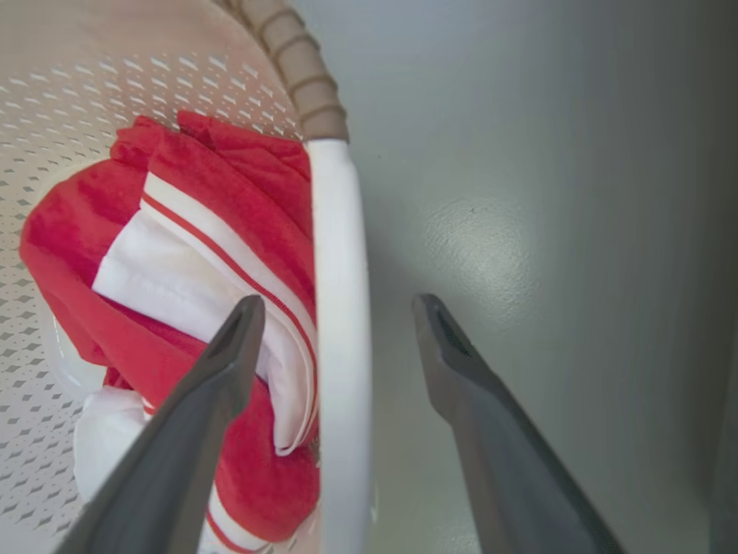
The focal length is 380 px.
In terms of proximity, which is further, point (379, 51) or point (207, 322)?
point (379, 51)

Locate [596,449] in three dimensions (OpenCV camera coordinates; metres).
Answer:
(0.118, 0.090, 0.206)

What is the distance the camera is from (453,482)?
215 millimetres

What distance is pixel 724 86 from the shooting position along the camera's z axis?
0.180 m

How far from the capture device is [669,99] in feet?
0.606

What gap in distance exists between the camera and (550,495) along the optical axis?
5.9 cm

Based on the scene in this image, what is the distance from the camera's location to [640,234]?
0.193m

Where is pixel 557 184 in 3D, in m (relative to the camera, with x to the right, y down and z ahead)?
(0.093, -0.046, 0.196)

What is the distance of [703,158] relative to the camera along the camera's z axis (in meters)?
0.185

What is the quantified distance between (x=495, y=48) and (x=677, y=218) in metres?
0.119

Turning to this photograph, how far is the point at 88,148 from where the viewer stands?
0.187 m

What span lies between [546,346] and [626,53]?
0.480 ft

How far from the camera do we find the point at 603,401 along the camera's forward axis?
20.4cm

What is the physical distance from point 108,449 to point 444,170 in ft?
0.695

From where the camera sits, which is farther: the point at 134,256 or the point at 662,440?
the point at 662,440

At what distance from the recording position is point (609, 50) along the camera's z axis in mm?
186

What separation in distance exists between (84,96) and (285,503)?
0.652 ft

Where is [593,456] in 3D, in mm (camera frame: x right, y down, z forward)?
(117, 94, 207)

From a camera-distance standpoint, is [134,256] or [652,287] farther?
[652,287]

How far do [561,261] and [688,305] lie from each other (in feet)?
0.198

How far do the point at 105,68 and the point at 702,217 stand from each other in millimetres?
271
